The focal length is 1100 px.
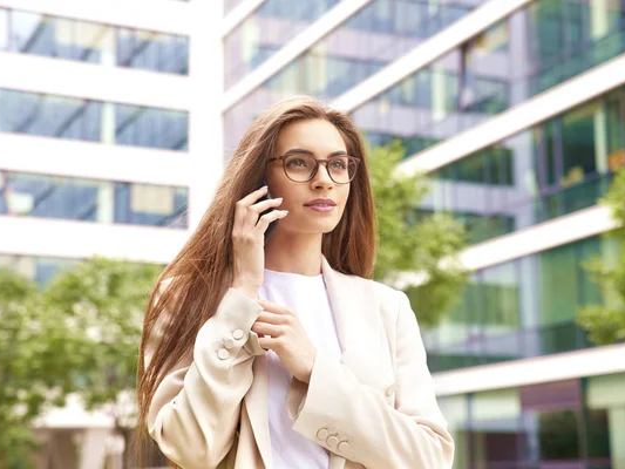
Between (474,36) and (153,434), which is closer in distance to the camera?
(153,434)

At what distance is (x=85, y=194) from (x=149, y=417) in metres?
34.4

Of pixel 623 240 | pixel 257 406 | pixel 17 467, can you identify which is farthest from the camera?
pixel 17 467

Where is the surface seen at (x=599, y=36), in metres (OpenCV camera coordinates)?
(5.54, -3.81, 21.23)

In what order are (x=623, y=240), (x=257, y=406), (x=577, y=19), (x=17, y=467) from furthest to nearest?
(x=17, y=467) > (x=577, y=19) > (x=623, y=240) > (x=257, y=406)

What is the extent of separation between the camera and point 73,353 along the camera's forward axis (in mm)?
23756

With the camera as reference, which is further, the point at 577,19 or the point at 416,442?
the point at 577,19

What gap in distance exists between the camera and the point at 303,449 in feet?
7.16

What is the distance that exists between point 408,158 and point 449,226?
5.97 m

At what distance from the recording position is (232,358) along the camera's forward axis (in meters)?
2.09

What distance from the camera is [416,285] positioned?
2055 cm

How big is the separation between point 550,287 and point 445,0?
24.3 feet

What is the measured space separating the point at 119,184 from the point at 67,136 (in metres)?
2.29

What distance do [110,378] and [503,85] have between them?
1113cm

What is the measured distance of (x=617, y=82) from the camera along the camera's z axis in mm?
20468

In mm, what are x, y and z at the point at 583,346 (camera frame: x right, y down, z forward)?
(5277, 2182, 21449)

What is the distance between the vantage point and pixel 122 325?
24451mm

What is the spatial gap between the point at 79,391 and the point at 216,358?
934 inches

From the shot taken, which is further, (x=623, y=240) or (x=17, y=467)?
(x=17, y=467)

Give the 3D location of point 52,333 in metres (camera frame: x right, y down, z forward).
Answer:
(-5.63, 2.14, 23.74)

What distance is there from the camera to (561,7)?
2246cm

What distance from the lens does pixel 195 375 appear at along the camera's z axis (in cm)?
210

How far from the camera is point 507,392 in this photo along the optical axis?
2353 centimetres
